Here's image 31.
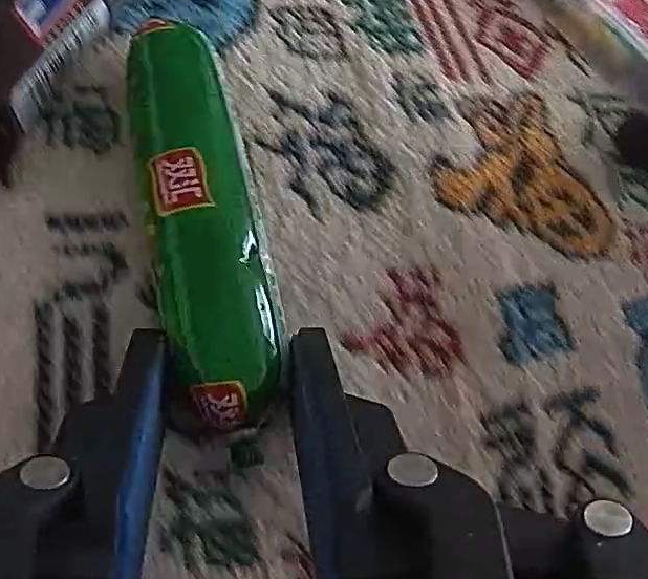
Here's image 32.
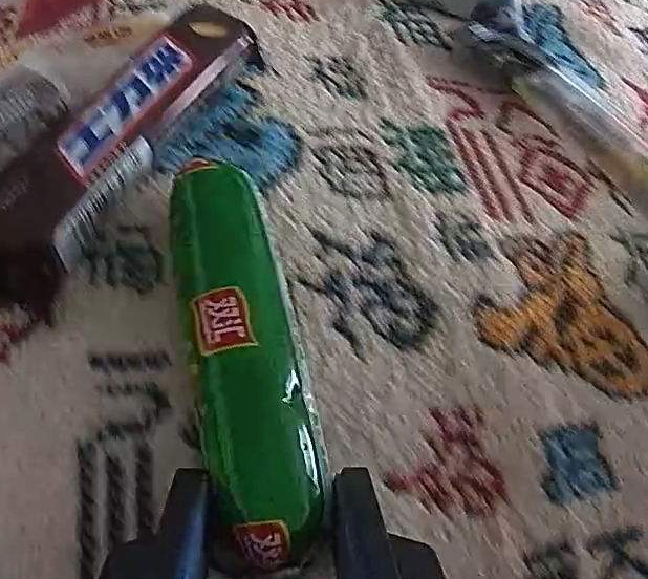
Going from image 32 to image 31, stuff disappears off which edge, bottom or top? top
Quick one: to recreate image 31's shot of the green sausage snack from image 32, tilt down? yes
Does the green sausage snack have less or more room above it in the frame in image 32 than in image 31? more
